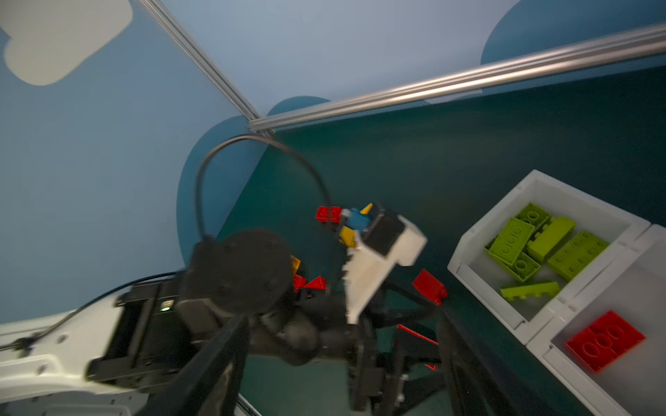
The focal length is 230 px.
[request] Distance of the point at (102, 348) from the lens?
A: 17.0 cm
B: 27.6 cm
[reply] A
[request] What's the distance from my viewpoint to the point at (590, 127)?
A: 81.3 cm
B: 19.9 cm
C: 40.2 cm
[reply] C
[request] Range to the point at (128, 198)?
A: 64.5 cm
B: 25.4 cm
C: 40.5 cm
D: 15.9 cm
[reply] A
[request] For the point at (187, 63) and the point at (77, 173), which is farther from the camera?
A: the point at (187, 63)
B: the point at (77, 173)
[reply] A
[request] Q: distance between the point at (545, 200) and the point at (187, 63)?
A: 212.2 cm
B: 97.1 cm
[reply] B
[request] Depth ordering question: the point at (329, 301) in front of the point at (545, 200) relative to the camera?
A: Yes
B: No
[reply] A
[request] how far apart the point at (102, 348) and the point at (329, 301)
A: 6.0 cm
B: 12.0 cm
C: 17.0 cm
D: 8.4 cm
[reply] C
